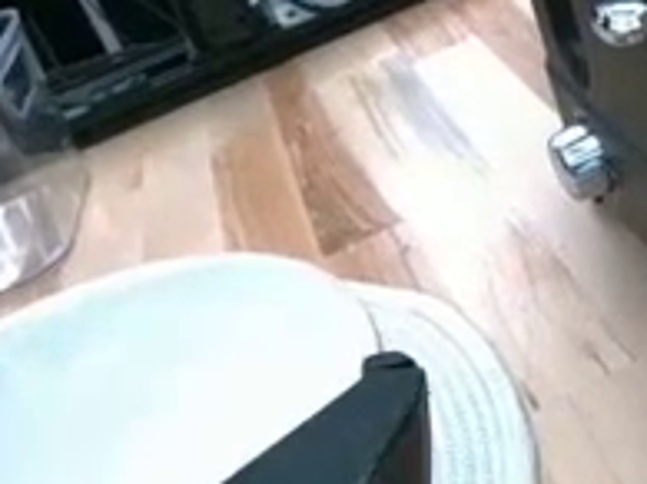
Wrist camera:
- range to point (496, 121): 0.56 metres
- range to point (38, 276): 0.65 metres
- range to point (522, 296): 0.42 metres
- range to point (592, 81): 0.37 metres
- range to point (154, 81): 0.80 metres
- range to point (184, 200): 0.66 metres
